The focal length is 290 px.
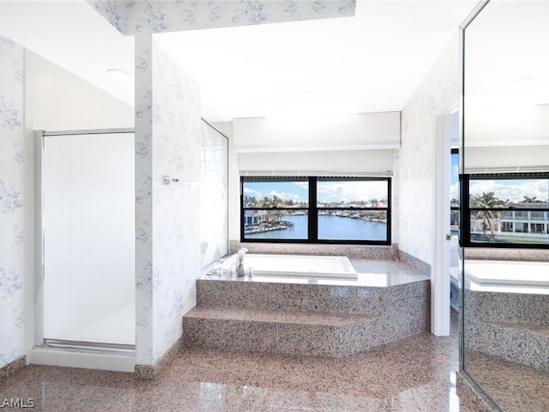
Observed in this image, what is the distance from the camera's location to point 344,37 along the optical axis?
1.91 meters

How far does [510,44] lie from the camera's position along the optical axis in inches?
59.0

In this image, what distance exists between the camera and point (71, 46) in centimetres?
193

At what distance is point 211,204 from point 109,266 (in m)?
1.16

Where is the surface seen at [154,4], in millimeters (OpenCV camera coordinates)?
(-784, -1323, 1904)

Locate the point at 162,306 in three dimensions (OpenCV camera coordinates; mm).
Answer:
(-786, 705, 2041)

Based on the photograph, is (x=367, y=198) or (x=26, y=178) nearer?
(x=26, y=178)

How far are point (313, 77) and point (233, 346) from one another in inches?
90.9

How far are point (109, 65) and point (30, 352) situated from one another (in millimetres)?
2190

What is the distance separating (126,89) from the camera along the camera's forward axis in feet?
8.56

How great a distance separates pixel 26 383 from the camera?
1.87 m

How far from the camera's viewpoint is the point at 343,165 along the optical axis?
12.2 ft

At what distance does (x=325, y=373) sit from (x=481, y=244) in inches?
50.4

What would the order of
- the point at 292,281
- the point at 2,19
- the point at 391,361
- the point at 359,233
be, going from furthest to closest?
the point at 359,233
the point at 292,281
the point at 391,361
the point at 2,19

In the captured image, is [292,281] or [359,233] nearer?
[292,281]

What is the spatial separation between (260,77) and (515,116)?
5.97ft

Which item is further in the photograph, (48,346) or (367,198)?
(367,198)

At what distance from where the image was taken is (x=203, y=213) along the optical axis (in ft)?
9.79

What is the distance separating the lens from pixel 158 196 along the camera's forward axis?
78.3 inches

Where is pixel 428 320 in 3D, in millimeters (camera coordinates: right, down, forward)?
(1351, 1004, 2535)

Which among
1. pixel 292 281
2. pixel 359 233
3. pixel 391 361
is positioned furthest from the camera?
pixel 359 233

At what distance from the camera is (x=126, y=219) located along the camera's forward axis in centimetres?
272

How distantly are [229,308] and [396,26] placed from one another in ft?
7.91
